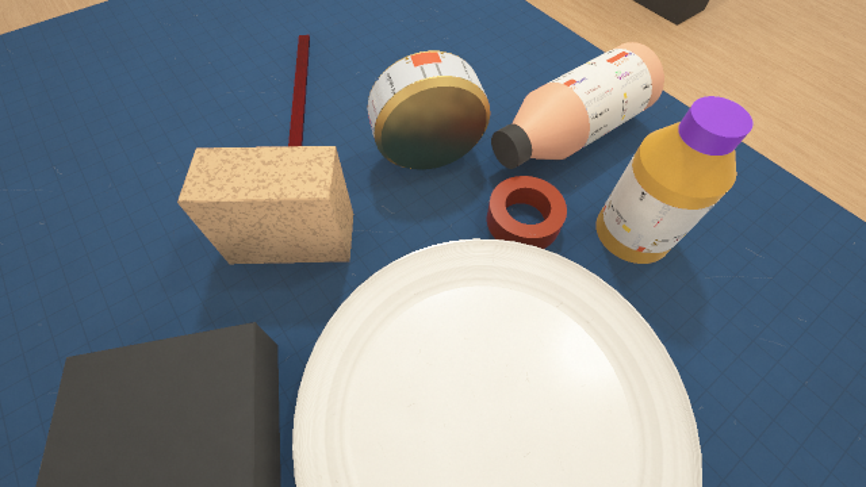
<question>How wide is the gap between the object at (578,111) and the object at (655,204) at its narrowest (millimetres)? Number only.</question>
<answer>42</answer>
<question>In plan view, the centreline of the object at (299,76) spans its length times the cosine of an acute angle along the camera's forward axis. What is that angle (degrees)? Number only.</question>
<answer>7</answer>
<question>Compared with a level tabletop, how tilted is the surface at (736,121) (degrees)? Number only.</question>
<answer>0</answer>
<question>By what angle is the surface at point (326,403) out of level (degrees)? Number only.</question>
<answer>30</answer>
